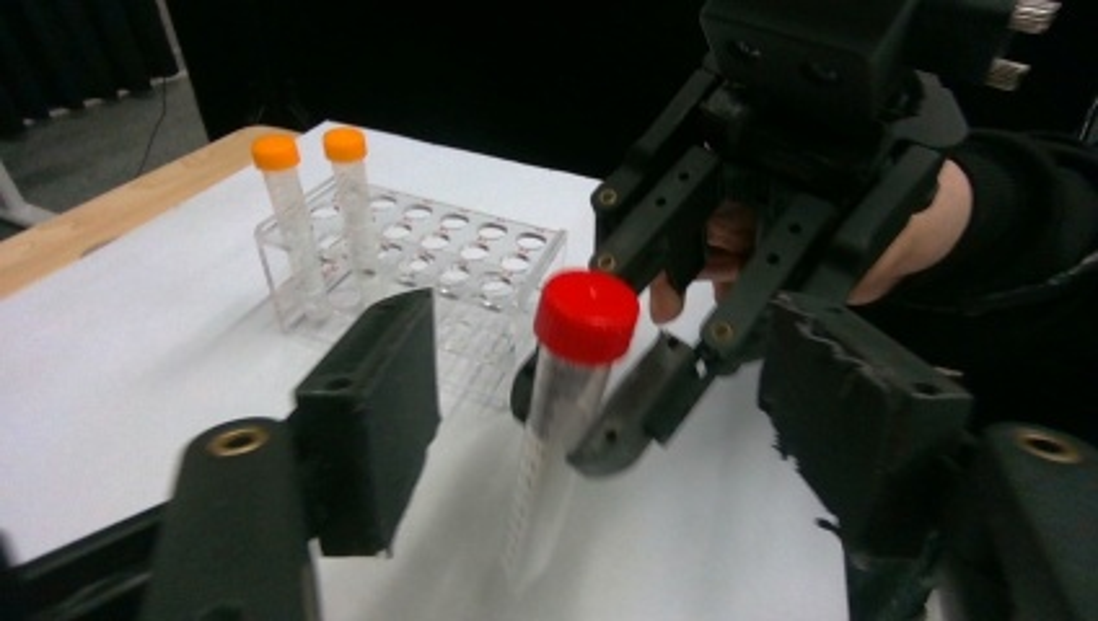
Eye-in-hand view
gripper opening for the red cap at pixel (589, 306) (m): 0.020
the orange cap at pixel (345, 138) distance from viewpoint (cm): 28.8
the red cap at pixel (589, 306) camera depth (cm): 11.7
